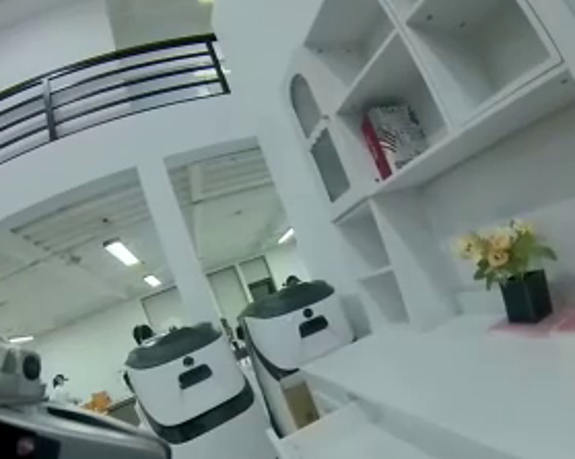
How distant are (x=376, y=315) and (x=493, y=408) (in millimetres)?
892

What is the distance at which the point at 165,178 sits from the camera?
242.8 cm

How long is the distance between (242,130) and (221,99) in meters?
0.349

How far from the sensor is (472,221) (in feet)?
3.195

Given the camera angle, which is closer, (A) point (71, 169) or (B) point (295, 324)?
(B) point (295, 324)

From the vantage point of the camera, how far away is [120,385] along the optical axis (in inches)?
155.88

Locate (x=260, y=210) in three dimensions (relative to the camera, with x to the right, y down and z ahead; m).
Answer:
(-0.365, -0.255, 4.345)

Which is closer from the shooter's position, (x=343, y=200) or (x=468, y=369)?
(x=468, y=369)

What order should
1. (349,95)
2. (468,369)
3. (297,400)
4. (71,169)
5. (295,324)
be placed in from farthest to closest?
(71,169) > (295,324) > (297,400) > (349,95) > (468,369)

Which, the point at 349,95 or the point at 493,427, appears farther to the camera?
the point at 349,95

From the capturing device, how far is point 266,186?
439.3 cm

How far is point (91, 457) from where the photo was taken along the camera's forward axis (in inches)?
4.78

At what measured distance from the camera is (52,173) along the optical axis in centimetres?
217.8

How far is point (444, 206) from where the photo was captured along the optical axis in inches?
42.61

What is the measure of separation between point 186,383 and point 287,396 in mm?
502

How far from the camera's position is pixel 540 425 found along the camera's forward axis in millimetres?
298

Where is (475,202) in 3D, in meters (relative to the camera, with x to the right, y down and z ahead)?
(0.613, -0.117, 0.956)

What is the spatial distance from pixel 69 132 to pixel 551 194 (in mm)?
3207

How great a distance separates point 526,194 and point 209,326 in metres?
1.506

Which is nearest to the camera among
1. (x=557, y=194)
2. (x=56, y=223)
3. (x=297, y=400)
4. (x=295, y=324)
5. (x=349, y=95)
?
(x=557, y=194)

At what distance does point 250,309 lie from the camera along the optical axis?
173.5 cm

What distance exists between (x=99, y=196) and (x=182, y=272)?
140.4 cm

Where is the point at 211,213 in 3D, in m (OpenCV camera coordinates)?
(-0.996, -0.233, 4.160)
